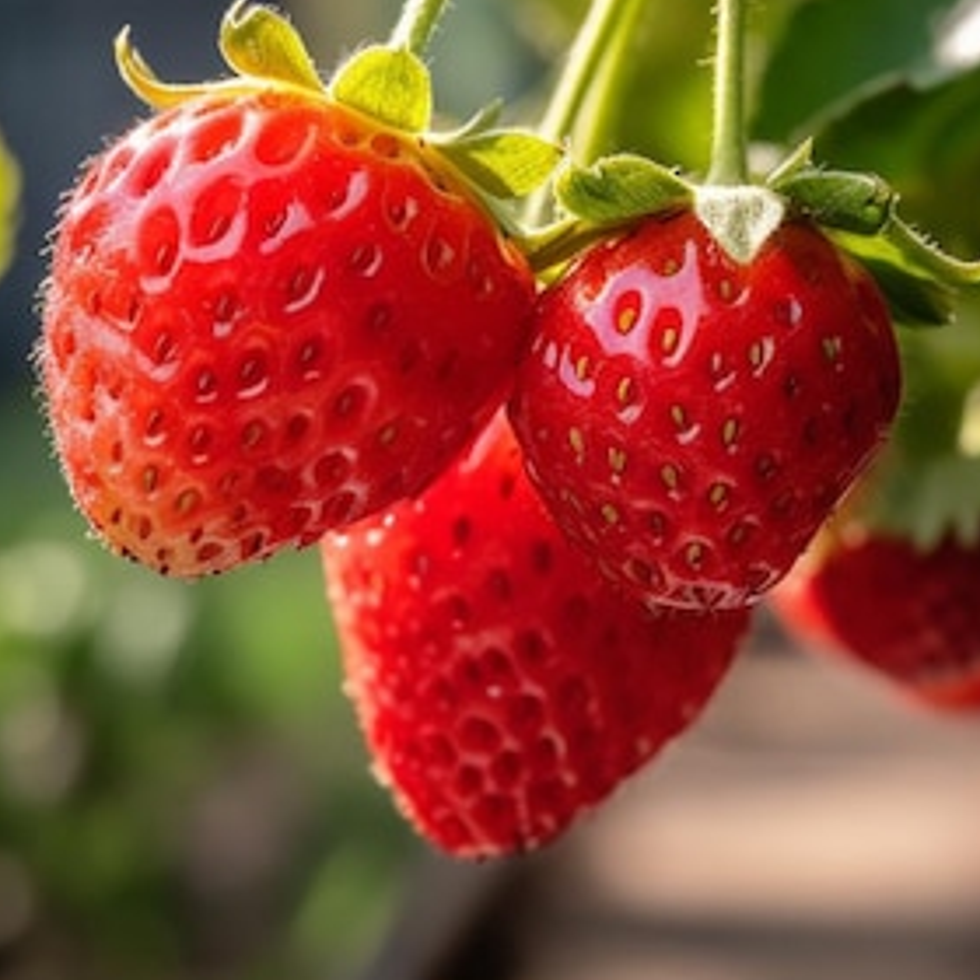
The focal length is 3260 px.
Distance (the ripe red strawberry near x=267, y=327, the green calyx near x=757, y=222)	34 mm
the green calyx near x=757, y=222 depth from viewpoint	213 mm
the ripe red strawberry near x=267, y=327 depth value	222 mm
